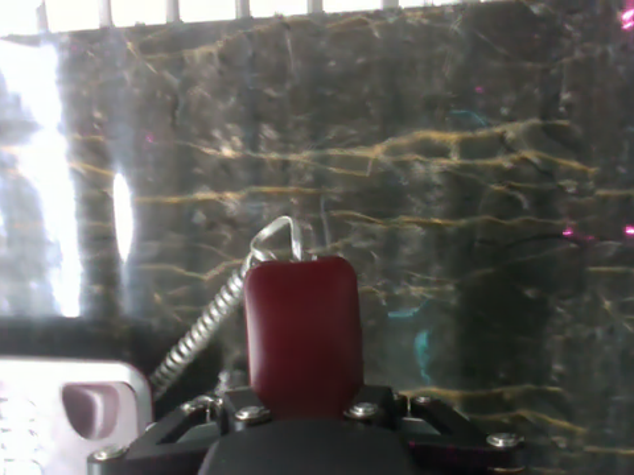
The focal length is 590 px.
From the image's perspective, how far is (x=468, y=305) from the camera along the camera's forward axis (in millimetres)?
328

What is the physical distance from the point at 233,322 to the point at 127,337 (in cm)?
6.9

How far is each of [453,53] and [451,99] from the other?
23 mm

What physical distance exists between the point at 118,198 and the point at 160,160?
36 mm

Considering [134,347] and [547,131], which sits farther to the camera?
[134,347]

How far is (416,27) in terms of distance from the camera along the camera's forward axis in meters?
0.302

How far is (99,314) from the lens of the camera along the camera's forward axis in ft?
1.207

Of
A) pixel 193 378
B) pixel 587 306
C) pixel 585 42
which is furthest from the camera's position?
pixel 193 378

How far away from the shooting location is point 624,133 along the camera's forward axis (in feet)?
0.971

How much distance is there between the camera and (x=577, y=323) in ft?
1.049

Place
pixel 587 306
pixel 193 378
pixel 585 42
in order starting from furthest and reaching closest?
pixel 193 378
pixel 587 306
pixel 585 42

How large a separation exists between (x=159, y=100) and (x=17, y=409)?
192 millimetres

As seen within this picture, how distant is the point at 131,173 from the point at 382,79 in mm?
152

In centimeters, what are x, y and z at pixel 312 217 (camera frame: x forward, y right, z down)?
(33.2, -0.3, -1.1)

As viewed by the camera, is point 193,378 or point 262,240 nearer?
point 262,240

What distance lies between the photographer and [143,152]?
34.1cm

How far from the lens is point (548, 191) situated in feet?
1.009

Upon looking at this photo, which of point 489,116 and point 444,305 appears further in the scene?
point 444,305

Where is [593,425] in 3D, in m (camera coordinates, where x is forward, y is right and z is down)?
(0.331, 0.152, 0.104)

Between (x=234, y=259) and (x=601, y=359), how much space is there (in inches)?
8.22

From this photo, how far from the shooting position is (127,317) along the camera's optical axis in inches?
14.38

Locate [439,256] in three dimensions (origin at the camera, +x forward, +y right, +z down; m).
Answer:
(0.325, 0.067, 0.010)

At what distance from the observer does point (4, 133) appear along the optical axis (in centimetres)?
35.3
